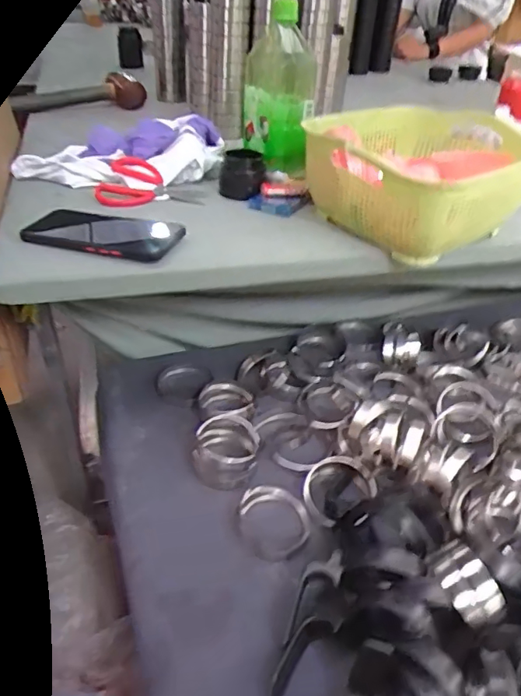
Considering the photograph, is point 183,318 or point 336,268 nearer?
point 336,268

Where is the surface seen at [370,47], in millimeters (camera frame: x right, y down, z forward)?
(411, -1124, 1992)

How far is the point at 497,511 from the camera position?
554 mm

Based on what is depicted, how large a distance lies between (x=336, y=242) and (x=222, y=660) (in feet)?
1.470

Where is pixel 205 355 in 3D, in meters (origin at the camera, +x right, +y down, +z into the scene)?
(-0.079, 0.011, 0.769)

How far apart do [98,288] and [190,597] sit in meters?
0.308

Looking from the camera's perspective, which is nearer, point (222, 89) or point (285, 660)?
point (285, 660)

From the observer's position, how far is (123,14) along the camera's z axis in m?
2.246

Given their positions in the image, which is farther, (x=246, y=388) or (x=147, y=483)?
(x=246, y=388)

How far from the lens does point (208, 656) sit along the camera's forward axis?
438 millimetres

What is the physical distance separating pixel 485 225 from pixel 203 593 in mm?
470

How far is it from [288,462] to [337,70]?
894 millimetres

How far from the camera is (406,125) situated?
2.502ft

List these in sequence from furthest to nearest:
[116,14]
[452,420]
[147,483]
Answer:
[116,14]
[452,420]
[147,483]

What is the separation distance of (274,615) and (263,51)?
699mm

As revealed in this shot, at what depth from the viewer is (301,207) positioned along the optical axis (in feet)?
2.376

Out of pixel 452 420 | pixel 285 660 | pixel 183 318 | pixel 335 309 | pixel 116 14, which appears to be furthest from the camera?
pixel 116 14

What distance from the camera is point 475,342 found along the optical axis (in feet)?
2.643

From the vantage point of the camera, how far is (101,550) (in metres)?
0.839

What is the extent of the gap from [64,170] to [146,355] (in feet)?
0.902

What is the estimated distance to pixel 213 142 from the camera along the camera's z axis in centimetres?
81.3

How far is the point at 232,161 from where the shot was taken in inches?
29.12

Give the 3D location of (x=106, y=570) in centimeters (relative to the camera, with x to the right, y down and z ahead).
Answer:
(-23.7, 34.3, 82.3)
